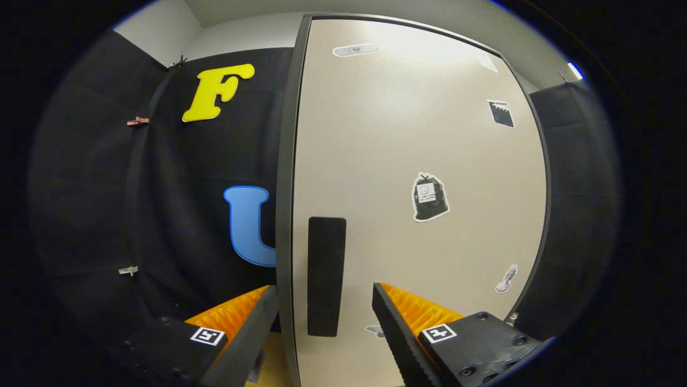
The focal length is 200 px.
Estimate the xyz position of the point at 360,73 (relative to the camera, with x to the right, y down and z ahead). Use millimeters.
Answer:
(23, -155, 194)

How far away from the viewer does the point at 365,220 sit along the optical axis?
0.19 meters

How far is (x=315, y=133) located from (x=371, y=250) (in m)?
0.14

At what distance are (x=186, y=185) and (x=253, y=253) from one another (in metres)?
0.36

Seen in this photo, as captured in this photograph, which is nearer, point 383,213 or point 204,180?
point 383,213

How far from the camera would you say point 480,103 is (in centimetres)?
20.0

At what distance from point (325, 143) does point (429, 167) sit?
0.11 meters

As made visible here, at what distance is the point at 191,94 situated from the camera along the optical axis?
1.919 feet

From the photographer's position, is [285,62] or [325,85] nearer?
[325,85]

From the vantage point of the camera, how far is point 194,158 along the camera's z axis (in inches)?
22.68

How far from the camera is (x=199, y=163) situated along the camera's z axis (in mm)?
579

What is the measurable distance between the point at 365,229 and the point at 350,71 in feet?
0.65

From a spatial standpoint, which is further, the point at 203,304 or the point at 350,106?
the point at 203,304

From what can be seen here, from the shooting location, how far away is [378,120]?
0.19 m

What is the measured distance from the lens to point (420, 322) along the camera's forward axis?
81 mm

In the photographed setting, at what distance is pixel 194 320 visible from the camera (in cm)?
6.6

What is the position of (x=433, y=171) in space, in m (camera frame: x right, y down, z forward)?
(0.092, -0.026, 0.194)

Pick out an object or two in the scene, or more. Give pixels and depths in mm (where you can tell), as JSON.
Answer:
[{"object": "wooden floor", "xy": [278, 380]}, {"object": "shoe cabinet door", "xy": [421, 155], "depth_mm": 194}]
